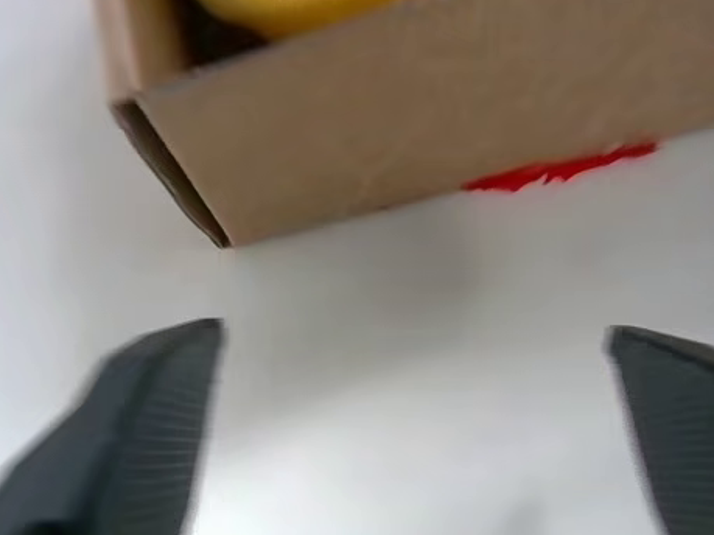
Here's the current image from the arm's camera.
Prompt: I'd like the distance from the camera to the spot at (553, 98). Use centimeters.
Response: 14.4 cm

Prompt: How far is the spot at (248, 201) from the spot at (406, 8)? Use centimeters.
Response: 6.3 cm

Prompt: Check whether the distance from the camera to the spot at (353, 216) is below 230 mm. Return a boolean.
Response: true

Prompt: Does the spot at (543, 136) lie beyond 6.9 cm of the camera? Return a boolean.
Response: true

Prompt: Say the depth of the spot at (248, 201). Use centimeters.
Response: 15.2 cm

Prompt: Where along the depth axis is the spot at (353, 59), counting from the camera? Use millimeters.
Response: 117 mm

